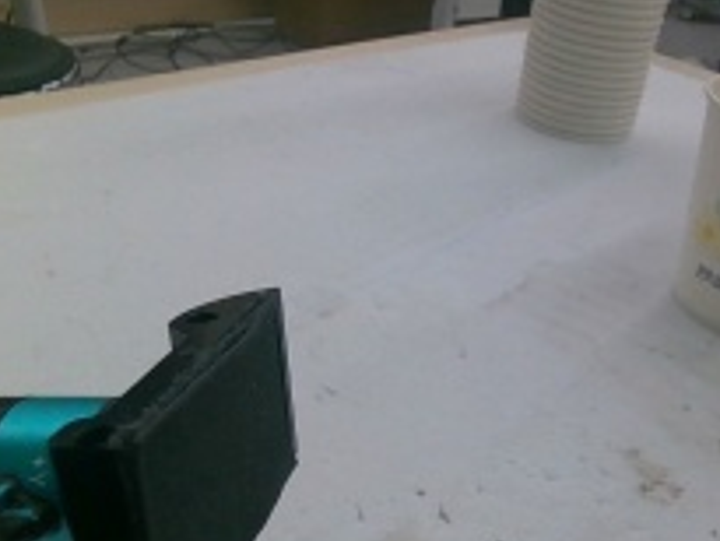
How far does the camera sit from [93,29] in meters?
2.585

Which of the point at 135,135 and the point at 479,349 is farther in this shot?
the point at 135,135

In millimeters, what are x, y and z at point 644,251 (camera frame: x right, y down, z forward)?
(123, -9, 316)

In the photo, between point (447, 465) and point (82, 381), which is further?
point (82, 381)

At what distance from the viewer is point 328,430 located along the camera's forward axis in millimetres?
216

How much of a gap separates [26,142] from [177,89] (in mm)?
96

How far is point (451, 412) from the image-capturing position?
0.731 ft

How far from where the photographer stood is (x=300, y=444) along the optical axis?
211 mm

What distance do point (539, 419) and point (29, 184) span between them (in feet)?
0.740

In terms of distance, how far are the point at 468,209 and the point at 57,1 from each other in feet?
8.055

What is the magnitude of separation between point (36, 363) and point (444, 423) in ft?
0.385

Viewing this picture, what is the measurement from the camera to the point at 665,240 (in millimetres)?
326

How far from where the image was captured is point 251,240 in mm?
305

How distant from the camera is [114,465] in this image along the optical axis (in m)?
0.069

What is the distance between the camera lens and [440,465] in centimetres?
20.5

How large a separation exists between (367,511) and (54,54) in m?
1.074

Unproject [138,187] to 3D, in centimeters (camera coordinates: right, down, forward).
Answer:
(-8.7, -3.3, 33.8)

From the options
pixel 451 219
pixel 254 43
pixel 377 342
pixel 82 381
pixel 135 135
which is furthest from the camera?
pixel 254 43

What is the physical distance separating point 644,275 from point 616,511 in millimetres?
132

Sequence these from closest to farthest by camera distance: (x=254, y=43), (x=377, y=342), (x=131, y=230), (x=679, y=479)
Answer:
(x=679, y=479), (x=377, y=342), (x=131, y=230), (x=254, y=43)

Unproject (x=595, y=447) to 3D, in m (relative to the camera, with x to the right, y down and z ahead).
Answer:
(0.068, 0.051, 0.211)

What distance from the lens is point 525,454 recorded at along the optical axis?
209mm

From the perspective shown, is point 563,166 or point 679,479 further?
point 563,166
